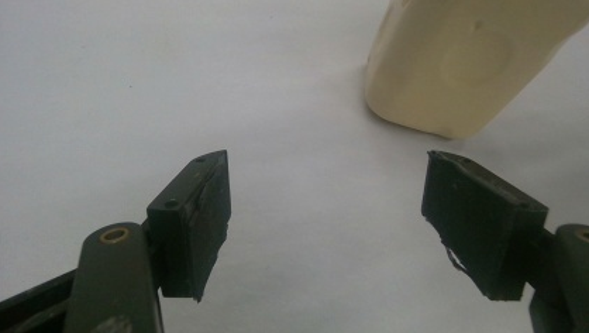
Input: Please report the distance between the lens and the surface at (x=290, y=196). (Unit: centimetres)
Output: About 16.5 cm.
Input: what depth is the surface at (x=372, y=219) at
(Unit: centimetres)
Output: About 16.5 cm.
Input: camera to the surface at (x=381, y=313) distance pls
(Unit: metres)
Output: About 0.136 m.
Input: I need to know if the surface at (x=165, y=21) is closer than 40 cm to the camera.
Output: Yes.
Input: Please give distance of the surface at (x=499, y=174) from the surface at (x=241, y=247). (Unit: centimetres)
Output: About 17.6 cm.
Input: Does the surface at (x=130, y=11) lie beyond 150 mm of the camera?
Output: Yes.
